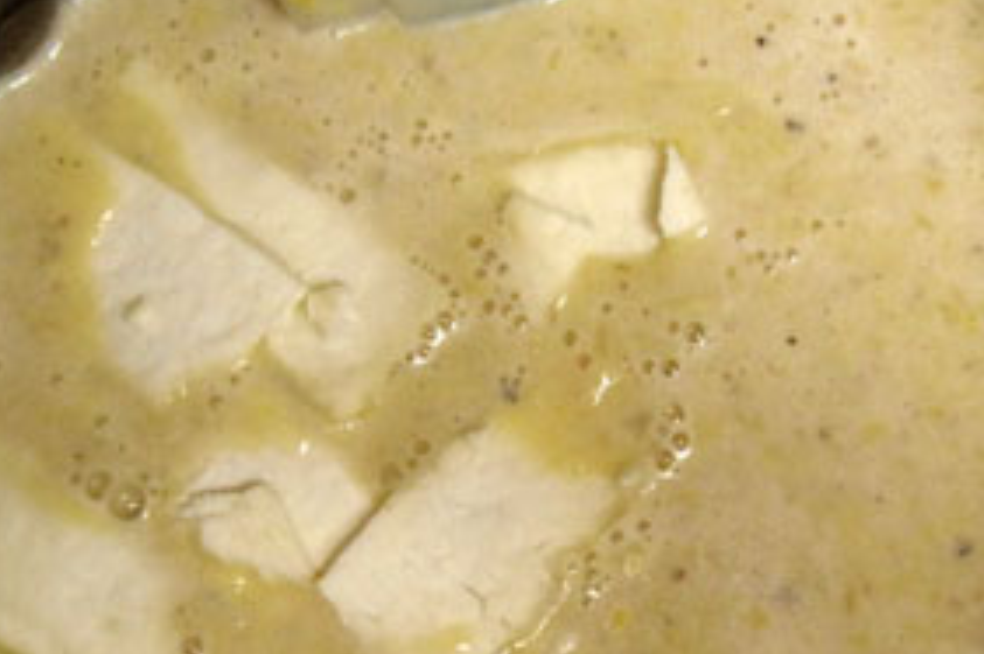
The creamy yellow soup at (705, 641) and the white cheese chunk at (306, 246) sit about 3 inches from each other.
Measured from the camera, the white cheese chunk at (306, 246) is 17 inches away.
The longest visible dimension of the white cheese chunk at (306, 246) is 2 inches.
